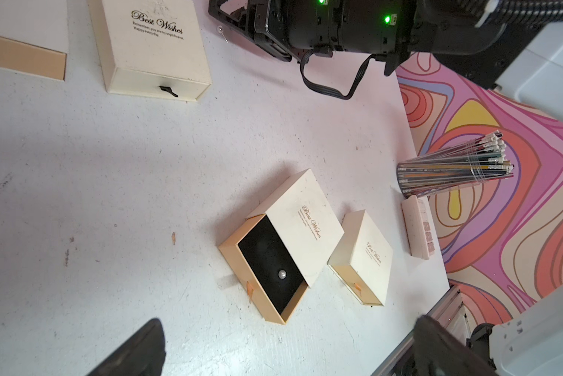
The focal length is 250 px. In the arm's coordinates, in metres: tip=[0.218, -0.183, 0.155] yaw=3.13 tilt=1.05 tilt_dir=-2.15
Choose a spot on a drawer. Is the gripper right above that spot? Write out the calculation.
Drawer: at (233, 248)
Spot straight below the gripper: (158, 311)
Error right in the picture ≈ 0.049 m
Error up in the picture ≈ 0.048 m
Picture right, in the arm's axes = (cos(yaw), sin(yaw)) = (cos(3.13), sin(3.13)) = (-1.000, 0.012)
Picture up, in the arm's axes = (-sin(yaw), cos(yaw)) = (-0.012, -1.000)
Move = error right × picture right + error up × picture up = 0.049 × (-1.000, 0.012) + 0.048 × (-0.012, -1.000) = (-0.050, -0.047) m
New position = tip + move = (0.218, -0.183) + (-0.050, -0.047) = (0.168, -0.230) m
Distance to move = √((-0.050)² + (-0.047)²) = 0.069 m
Lined up (within 0.02 m)? 0.069 ≥ 0.02, so no
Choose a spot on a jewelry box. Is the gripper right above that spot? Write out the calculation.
Jewelry box: at (294, 212)
Spot straight below the gripper: (158, 311)
Error right in the picture ≈ 0.113 m
Error up in the picture ≈ 0.087 m
Picture right, in the arm's axes = (cos(yaw), sin(yaw)) = (cos(3.13), sin(3.13)) = (-1.000, 0.012)
Picture up, in the arm's axes = (-sin(yaw), cos(yaw)) = (-0.012, -1.000)
Move = error right × picture right + error up × picture up = 0.113 × (-1.000, 0.012) + 0.087 × (-0.012, -1.000) = (-0.114, -0.086) m
New position = tip + move = (0.218, -0.183) + (-0.114, -0.086) = (0.104, -0.269) m
Distance to move = √((-0.114)² + (-0.086)²) = 0.143 m
Lined up (within 0.02 m)? 0.143 ≥ 0.02, so no
